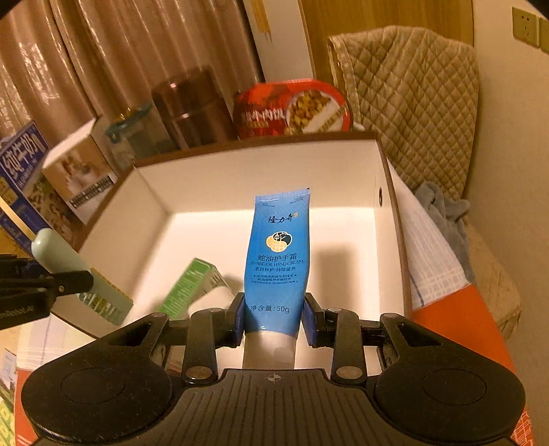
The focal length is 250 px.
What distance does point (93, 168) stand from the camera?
378mm

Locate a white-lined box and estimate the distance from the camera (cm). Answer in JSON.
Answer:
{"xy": [391, 192], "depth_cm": 19.6}

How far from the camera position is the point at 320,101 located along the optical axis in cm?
37.1

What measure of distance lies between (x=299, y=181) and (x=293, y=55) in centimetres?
44.4

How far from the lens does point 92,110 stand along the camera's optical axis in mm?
982

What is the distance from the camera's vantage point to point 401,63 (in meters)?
0.389

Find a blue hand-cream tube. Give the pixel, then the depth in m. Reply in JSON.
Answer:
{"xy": [278, 253], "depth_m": 0.149}

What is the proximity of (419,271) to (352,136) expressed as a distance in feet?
0.551

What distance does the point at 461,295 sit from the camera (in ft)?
0.745

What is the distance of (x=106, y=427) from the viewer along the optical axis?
0.032 metres

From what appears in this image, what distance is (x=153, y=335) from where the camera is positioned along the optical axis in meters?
0.072

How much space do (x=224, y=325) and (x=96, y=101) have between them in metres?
1.392

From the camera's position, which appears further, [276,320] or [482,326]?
[482,326]

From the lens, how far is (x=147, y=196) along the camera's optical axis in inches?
14.74

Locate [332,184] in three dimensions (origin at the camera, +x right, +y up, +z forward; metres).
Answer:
(0.072, 0.066, 0.307)

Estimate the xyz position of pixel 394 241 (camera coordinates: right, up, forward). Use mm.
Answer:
(92, -3, 182)

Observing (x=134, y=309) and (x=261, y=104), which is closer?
(x=134, y=309)

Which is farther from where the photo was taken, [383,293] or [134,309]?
[134,309]

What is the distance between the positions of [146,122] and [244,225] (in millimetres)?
261
